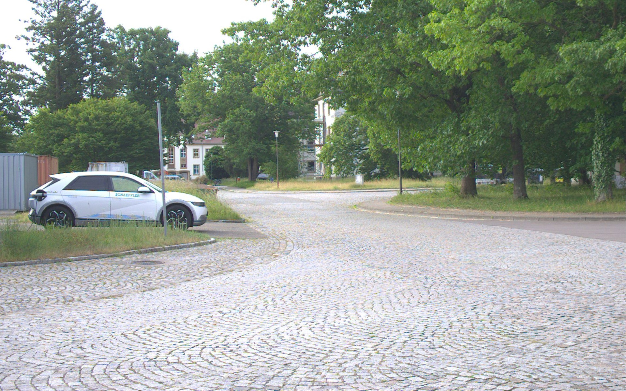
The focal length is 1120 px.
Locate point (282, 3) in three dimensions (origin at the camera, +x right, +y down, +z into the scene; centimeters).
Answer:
(-114, -764, 4557)

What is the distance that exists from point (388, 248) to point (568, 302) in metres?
10.1

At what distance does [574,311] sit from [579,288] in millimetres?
2346

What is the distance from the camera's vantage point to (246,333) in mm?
10522

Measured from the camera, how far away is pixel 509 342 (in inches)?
386

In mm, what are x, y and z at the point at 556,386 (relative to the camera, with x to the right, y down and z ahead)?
(1760, 1392, 8005)

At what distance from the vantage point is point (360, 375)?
832 centimetres

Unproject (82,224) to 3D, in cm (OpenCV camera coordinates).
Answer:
(-514, 74, 2516)

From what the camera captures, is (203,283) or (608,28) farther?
(608,28)

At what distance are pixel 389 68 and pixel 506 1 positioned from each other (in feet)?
25.3

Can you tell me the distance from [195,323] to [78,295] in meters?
5.05

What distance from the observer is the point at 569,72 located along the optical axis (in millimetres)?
31826

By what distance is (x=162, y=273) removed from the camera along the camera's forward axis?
62.0ft

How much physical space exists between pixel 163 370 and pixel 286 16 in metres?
39.0

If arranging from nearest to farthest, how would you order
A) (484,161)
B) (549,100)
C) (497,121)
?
(497,121), (549,100), (484,161)

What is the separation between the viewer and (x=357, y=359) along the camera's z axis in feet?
29.3

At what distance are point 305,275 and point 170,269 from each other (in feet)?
10.8

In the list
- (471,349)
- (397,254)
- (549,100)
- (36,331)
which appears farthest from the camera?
(549,100)

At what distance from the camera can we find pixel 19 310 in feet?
46.6

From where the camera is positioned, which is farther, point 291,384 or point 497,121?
point 497,121

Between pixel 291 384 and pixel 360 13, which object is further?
pixel 360 13

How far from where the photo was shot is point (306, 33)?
42.4m

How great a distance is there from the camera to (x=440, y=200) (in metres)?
48.1
